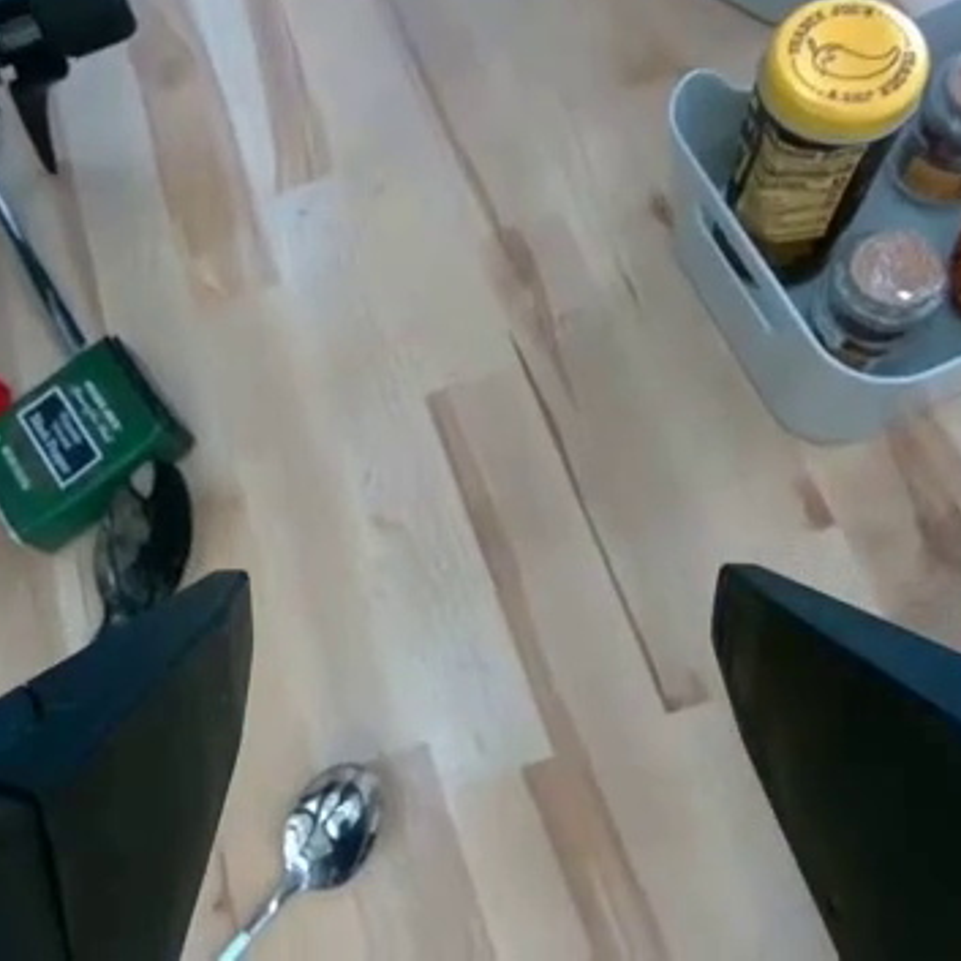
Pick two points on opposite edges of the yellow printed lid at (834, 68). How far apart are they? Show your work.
True span ≈ 4.9 cm
Opposite edges: (763, 68), (929, 68)
Apparent span = 929 − 763 = 166 px
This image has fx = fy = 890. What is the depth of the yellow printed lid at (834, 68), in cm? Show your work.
Depth = focal length × true span / apparent span = 890 × 4.9 / 166 = 26.3 cm
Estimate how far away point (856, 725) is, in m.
0.079
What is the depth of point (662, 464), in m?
0.356
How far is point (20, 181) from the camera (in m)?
0.462
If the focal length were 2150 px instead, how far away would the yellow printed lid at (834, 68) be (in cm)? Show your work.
Depth = focal length × true span / apparent span = 2150 × 4.9 / 166 = 63.5 cm
